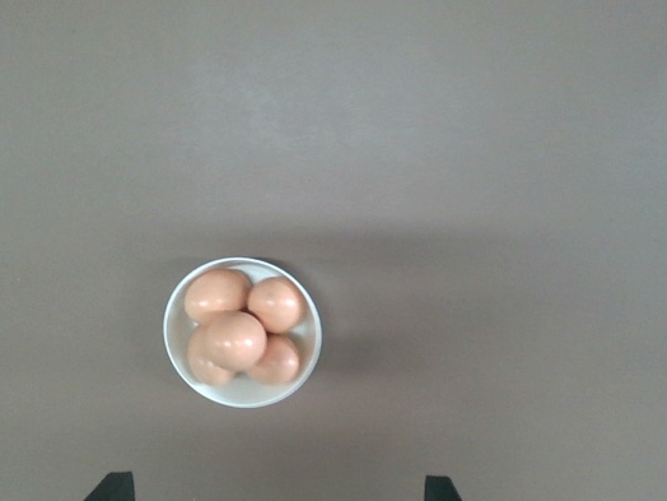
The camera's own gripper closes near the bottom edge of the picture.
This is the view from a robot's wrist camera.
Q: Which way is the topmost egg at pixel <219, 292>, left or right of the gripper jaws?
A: left
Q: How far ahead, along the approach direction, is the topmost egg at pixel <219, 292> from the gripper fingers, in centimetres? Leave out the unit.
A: 20.8
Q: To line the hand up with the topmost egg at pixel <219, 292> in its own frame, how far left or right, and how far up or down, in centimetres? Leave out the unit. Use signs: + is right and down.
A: [-6.0, -4.7]
